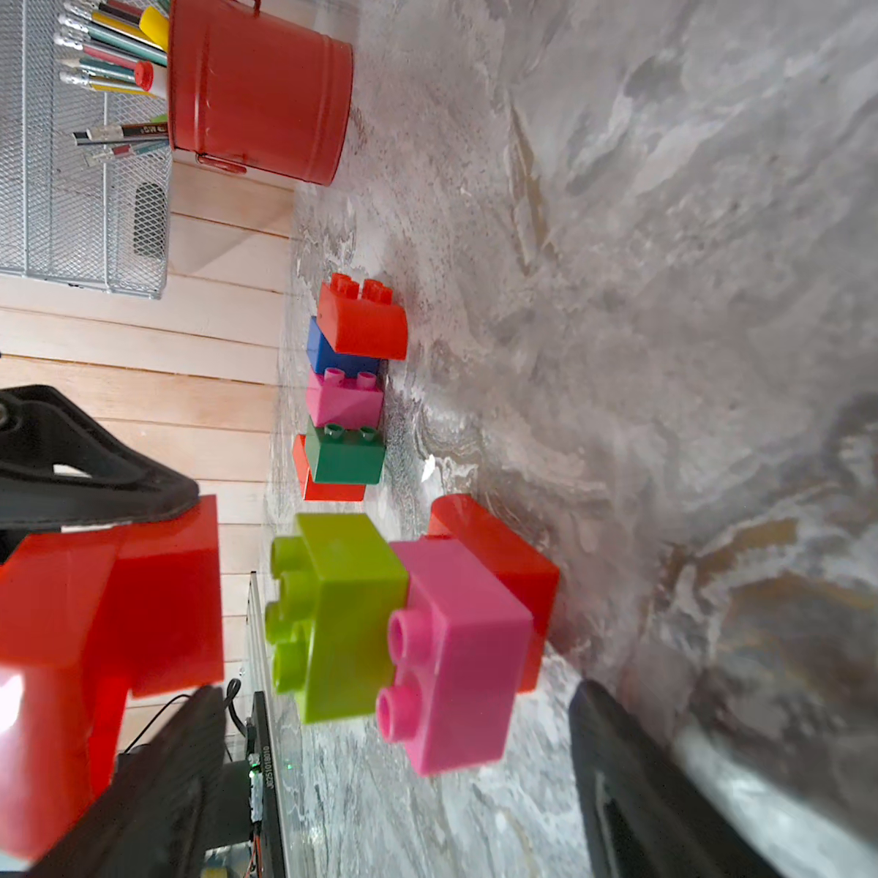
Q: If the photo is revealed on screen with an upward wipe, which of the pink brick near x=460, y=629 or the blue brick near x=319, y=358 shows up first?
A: The pink brick.
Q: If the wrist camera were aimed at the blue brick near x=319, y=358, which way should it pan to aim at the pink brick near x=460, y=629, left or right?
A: Right.
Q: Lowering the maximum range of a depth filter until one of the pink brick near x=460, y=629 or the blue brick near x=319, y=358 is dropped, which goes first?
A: The blue brick.
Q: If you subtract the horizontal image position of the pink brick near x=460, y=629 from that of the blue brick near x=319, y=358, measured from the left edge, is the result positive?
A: No.
